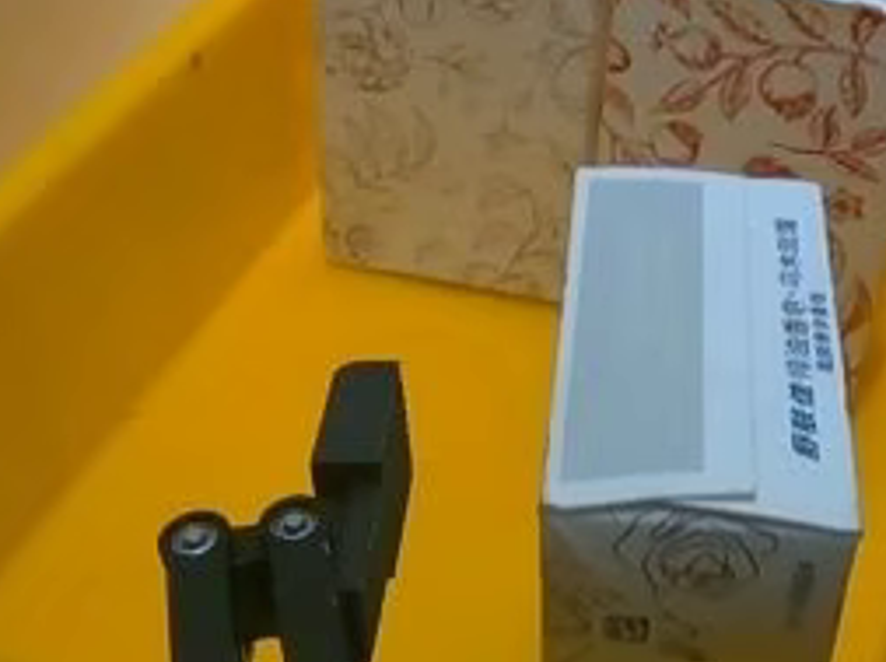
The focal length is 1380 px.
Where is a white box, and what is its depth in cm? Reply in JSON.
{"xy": [702, 516], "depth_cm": 15.0}
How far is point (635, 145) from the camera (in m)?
0.273
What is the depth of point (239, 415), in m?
0.288
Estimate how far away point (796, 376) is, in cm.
16.5
